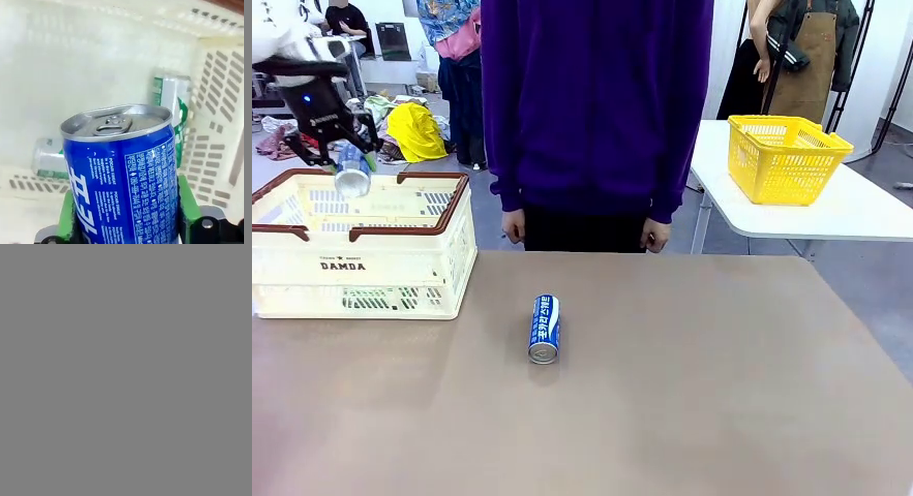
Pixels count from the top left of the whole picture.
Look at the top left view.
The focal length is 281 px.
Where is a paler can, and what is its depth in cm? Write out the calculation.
Location: (49, 159)
Edge pixels: (48, 137), (50, 177)
Apparent span = sqrt((50 - 48)^2 + (177 - 137)^2) = 40 px
Physical span: about 5.5 cm
Distance from the camera = focal length * physical span / apparent span = 281 * 5.5 / 40 = 38.6 cm
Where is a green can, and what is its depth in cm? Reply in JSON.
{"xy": [174, 99], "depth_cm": 36.7}
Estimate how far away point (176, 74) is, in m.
0.404
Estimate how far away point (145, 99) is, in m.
0.405
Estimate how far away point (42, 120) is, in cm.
38.1
